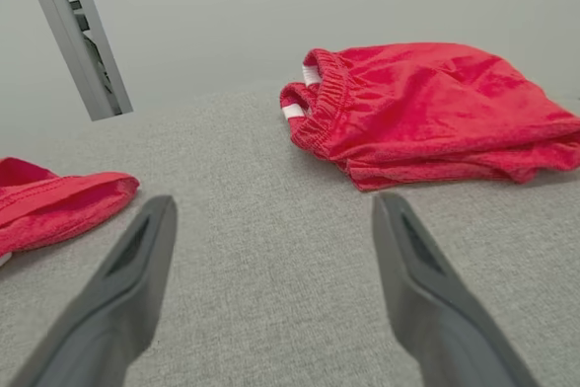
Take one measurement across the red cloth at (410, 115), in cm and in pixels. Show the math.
Real size ~ 16.4 cm
Endpoints: (288, 122), (560, 108)
Size in pixels = sqrt((560 - 288)**2 + (122 - 108)**2) = 272 px
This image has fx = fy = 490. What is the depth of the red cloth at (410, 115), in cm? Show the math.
Depth = focal length * real size / size in pixels = 490 * 16.4 / 272 = 29.5 cm
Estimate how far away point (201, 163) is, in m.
0.344
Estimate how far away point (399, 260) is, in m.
0.087
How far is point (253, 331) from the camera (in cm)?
21.5
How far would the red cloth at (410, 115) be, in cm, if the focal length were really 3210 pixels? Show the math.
Depth = focal length * real size / size in pixels = 3210 * 16.4 / 272 = 193.5 cm
